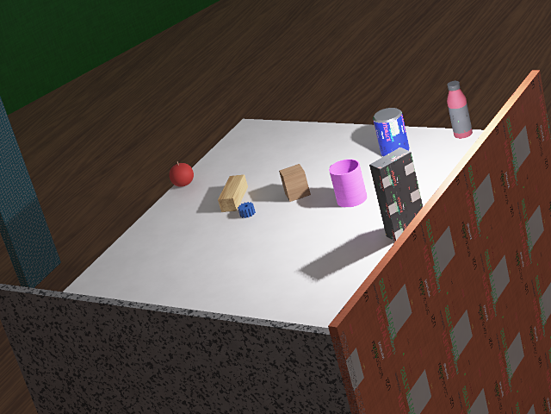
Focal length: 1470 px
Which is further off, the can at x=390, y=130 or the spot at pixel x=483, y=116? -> spot at pixel x=483, y=116
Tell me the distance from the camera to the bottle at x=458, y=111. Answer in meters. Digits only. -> 3.67
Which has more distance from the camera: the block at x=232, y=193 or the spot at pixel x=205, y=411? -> block at x=232, y=193
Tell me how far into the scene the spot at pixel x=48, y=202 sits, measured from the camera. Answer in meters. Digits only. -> 5.87
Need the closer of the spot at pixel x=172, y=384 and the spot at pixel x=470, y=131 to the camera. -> spot at pixel x=172, y=384
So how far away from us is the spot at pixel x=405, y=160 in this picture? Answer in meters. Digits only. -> 3.29
